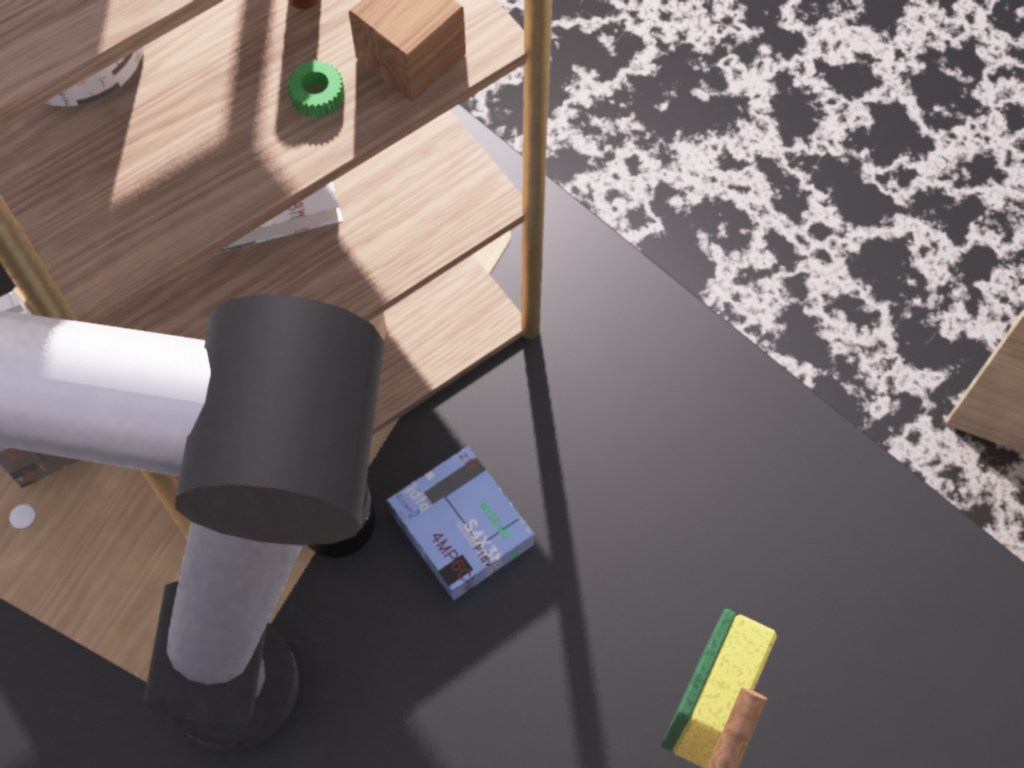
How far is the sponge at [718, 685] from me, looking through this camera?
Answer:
27.3 inches
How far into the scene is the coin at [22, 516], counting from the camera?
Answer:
46.0 inches
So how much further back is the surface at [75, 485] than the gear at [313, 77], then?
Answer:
12.6 inches
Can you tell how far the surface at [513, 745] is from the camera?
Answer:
43.4 inches
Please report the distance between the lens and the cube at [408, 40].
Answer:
32.5 inches
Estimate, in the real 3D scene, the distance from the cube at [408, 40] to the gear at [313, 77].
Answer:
2.7 inches
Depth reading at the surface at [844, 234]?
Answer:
86.7 inches
